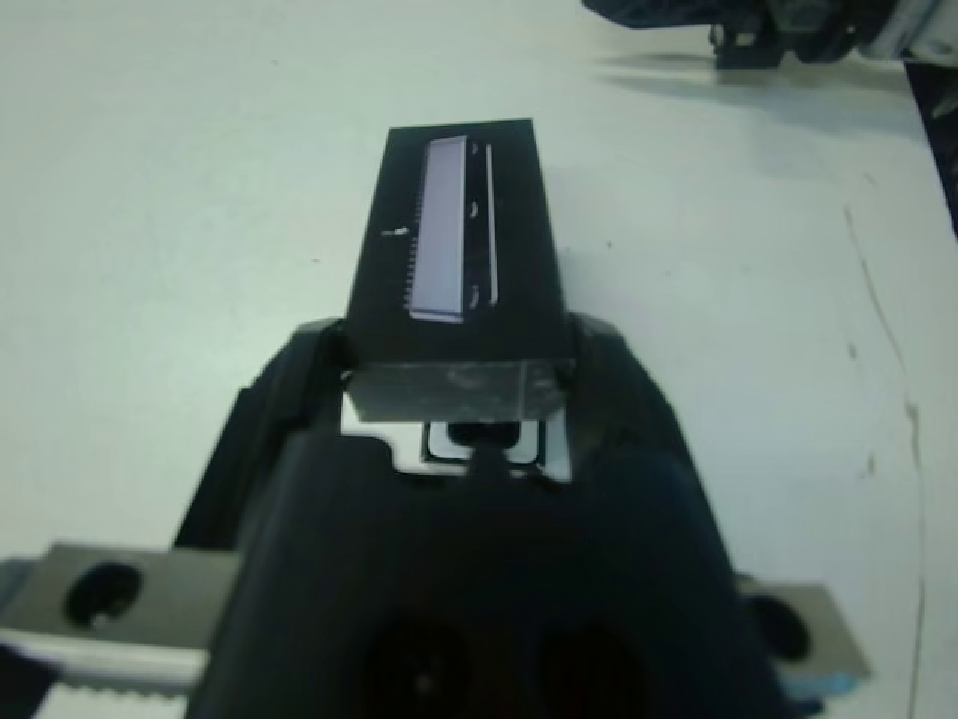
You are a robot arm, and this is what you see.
- The black box seen at 457,325 — how wide is it in reality, in centimeters? Round it.
- 5 cm
- How far is the black box seen at 457,325 from me, looking through this camera, in centimeters? Round it.
- 11 cm
